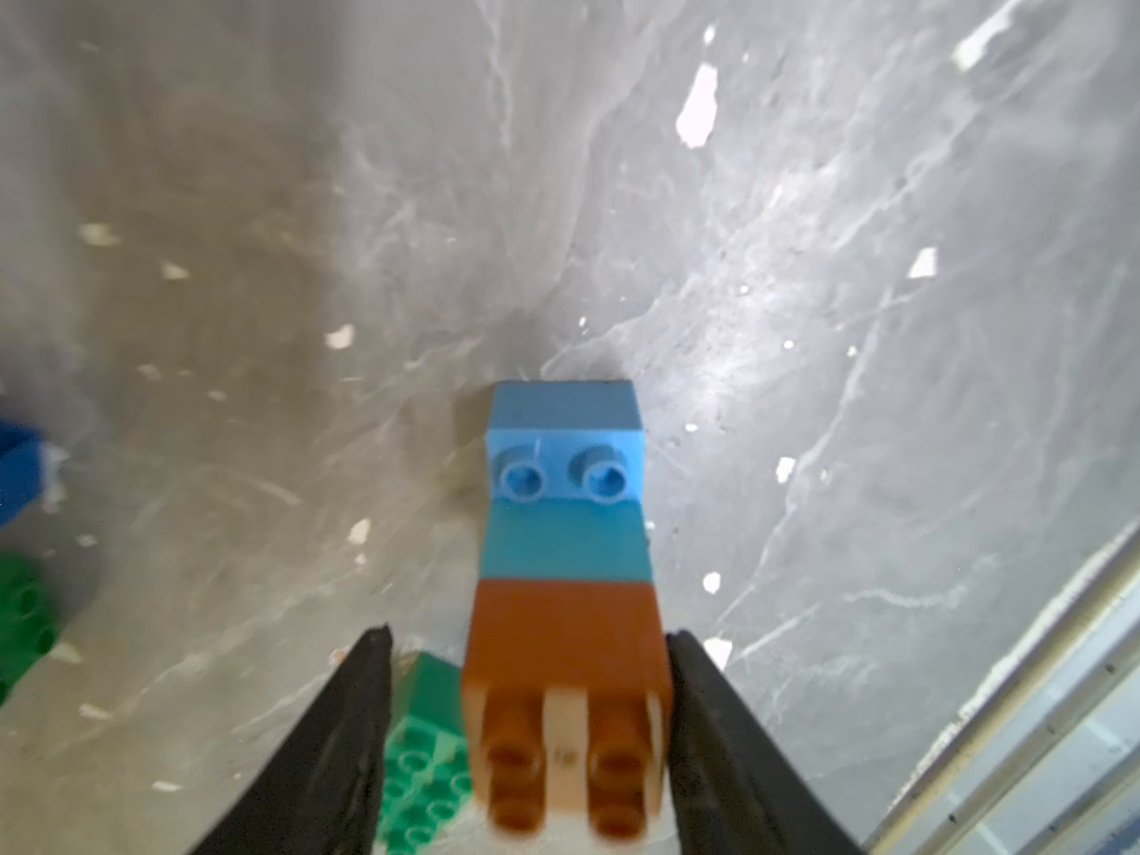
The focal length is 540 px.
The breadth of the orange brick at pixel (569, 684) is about 1.2 in.
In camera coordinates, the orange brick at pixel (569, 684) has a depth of 3.2 in.
